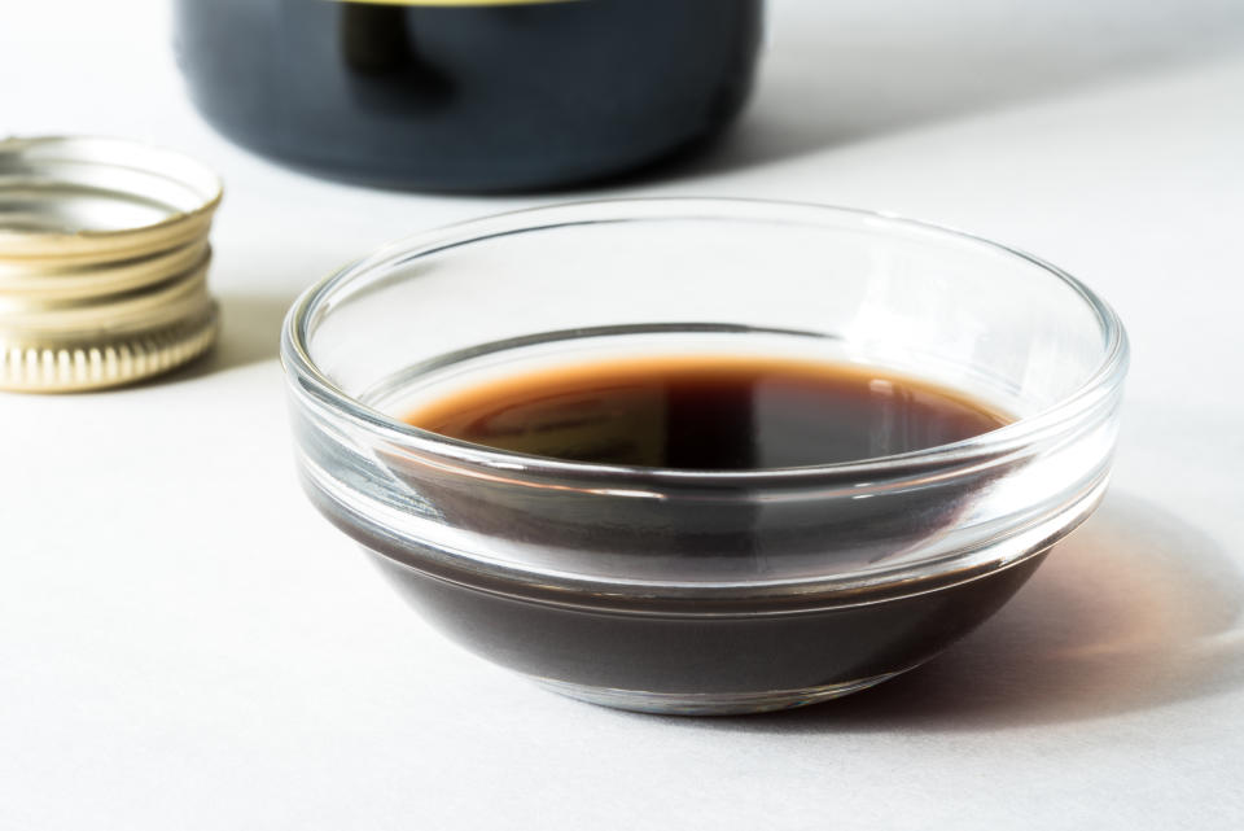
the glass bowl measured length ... 7 cm
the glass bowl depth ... 23 cm
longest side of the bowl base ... 3 cm
